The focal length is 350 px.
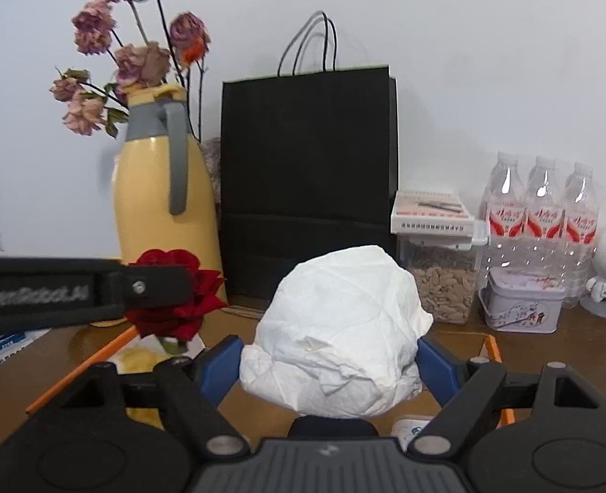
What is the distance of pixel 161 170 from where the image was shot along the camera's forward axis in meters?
0.39

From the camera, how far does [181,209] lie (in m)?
0.39

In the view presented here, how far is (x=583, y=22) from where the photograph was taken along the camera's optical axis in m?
0.33

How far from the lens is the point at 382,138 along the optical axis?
0.41 meters

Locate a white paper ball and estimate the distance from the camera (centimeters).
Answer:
[337,334], 11.7 centimeters

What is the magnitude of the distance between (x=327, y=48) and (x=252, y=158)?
224 millimetres

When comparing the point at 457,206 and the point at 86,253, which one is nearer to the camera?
the point at 457,206

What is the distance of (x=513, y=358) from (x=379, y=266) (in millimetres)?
315

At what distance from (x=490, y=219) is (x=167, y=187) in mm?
431

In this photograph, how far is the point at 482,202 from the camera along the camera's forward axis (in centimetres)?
48.8

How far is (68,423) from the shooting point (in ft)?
0.18

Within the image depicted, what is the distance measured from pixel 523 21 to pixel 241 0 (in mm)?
485

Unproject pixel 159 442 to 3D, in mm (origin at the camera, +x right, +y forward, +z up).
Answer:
(-27, 53, -35)

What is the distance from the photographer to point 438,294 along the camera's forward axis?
42.6cm

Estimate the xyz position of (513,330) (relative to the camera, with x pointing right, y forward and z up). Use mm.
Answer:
(274, 394, -109)

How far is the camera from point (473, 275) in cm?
40.5

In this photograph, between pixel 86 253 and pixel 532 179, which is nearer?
pixel 532 179

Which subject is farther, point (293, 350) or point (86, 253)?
point (86, 253)
